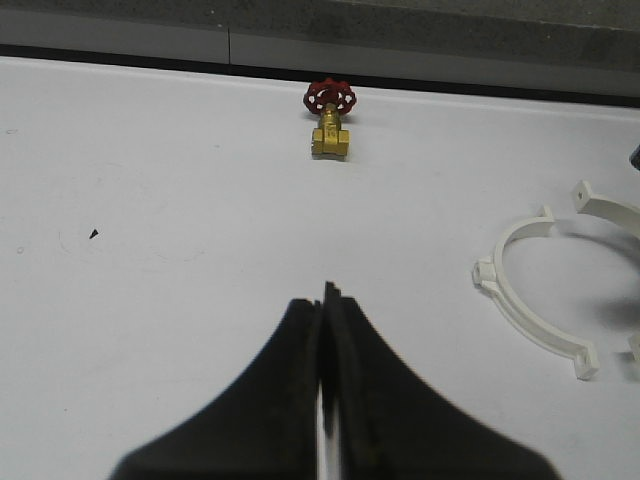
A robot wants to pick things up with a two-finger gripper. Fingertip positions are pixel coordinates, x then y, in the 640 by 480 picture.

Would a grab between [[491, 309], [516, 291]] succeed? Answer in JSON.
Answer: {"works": true}

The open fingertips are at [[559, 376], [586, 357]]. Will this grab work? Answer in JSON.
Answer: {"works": false, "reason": "off_balance"}

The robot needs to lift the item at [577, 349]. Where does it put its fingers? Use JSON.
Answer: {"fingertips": [[460, 272], [512, 280]]}

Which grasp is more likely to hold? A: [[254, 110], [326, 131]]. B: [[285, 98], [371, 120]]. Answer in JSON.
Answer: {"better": "B", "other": "finger_hits_object"}

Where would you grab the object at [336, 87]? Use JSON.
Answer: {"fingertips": [[296, 129], [360, 138]]}

